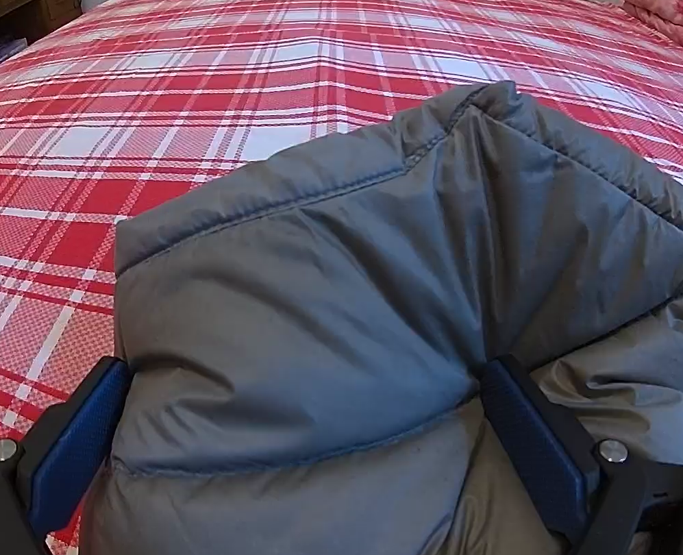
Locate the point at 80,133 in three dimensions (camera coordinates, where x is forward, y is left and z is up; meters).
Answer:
(0.268, 0.201, 0.108)

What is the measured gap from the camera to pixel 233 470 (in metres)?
0.09

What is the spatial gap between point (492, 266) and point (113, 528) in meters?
0.12

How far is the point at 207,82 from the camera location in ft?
1.06

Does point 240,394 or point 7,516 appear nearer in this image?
point 7,516

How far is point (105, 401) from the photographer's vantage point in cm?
9.1

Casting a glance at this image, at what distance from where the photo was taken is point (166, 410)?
0.290 feet

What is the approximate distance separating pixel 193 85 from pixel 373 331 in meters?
0.31

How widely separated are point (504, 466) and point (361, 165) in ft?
0.29

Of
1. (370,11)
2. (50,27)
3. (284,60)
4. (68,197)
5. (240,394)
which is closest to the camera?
(240,394)

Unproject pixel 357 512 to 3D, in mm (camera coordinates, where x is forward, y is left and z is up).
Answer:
(88, -5, -55)

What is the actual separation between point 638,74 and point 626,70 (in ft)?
0.07

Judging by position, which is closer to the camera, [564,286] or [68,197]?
[564,286]

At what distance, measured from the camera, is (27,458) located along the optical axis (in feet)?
0.20

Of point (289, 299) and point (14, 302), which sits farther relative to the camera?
point (14, 302)

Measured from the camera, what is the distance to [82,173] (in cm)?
23.2

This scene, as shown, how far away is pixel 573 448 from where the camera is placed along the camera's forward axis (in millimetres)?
73

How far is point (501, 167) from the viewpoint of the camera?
4.40 inches

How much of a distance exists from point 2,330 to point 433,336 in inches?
7.41

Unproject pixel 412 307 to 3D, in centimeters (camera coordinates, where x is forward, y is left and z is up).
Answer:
(10.8, -1.8, -0.8)

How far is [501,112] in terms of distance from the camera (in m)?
0.12

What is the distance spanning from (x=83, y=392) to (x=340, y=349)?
6.4cm

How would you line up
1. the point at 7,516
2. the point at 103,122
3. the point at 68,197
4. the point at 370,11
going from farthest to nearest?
1. the point at 370,11
2. the point at 103,122
3. the point at 68,197
4. the point at 7,516
